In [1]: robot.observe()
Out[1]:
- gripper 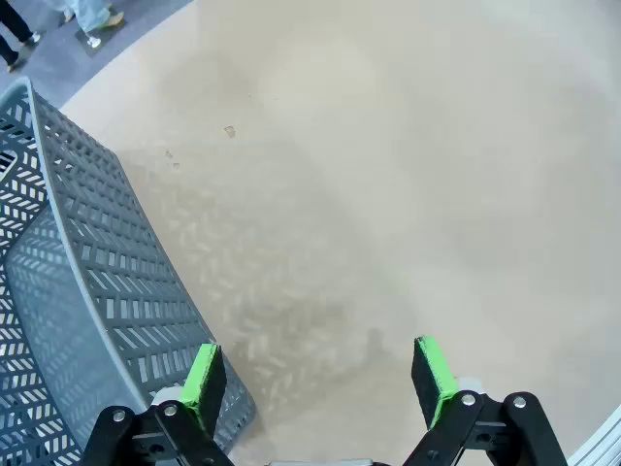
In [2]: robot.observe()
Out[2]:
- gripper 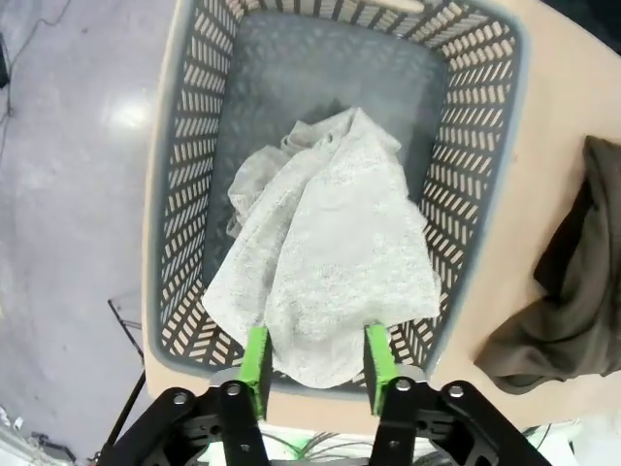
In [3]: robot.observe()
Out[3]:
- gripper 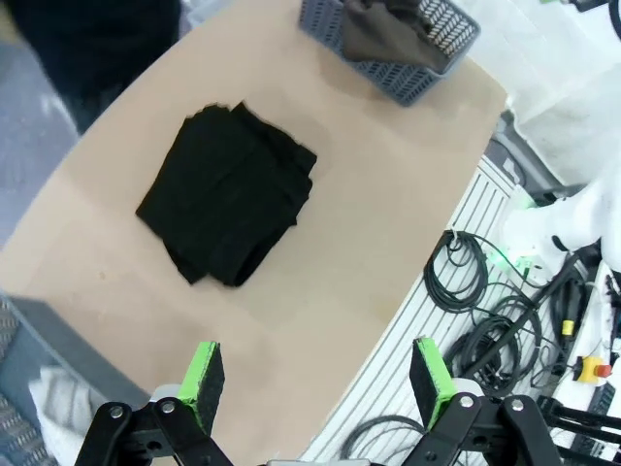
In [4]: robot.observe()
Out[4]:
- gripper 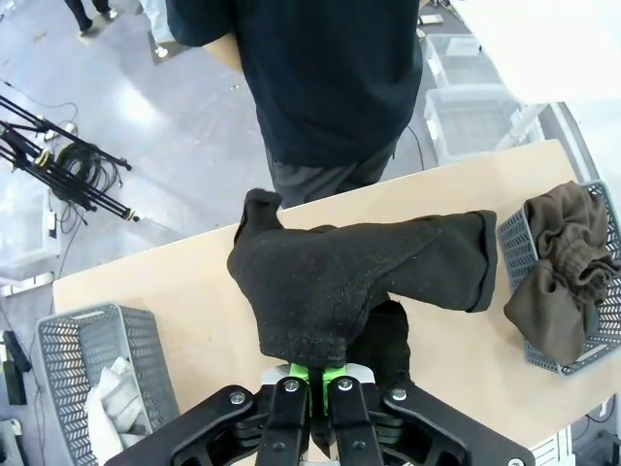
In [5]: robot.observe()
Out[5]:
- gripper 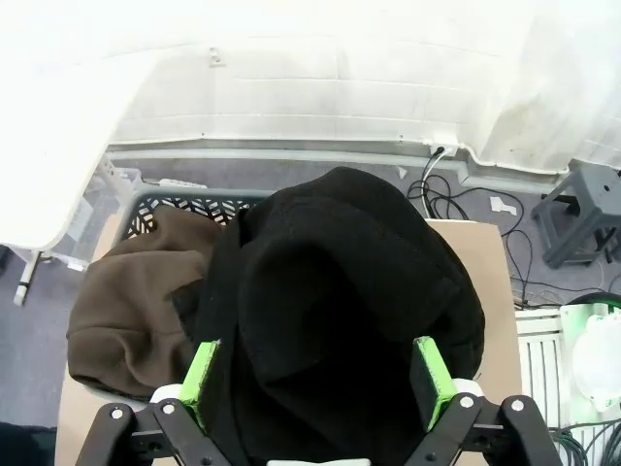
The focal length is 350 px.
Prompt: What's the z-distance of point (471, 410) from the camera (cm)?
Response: 8.7

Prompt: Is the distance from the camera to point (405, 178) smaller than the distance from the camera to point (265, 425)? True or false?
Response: False

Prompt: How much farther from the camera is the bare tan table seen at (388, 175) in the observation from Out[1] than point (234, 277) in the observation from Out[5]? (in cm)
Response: 3.6

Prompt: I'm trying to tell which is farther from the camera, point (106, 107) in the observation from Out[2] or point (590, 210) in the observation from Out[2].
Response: point (106, 107) in the observation from Out[2]

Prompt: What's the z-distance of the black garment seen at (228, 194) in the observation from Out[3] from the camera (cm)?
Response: 43.8

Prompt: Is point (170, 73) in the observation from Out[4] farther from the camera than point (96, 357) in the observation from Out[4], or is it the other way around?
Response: point (170, 73) in the observation from Out[4]

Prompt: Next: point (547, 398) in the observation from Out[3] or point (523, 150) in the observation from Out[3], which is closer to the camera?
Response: point (547, 398) in the observation from Out[3]

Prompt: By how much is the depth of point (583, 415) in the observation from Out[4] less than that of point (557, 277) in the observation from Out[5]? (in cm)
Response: 83.2

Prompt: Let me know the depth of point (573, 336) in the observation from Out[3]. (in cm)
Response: 75.0

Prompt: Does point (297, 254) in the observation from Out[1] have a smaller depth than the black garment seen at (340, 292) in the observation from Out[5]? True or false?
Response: False

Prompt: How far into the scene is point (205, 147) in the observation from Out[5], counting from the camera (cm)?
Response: 178.3

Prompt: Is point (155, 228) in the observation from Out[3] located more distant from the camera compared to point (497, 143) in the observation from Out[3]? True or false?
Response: False

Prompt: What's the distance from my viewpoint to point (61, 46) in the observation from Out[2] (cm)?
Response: 100.7

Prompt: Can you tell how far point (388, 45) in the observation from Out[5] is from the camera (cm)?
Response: 118.8

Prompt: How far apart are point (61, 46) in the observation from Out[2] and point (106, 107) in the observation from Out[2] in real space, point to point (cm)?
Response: 37.8

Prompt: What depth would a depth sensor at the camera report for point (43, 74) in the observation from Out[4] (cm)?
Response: 197.2

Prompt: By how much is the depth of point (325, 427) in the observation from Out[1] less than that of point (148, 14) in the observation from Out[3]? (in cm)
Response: 30.3

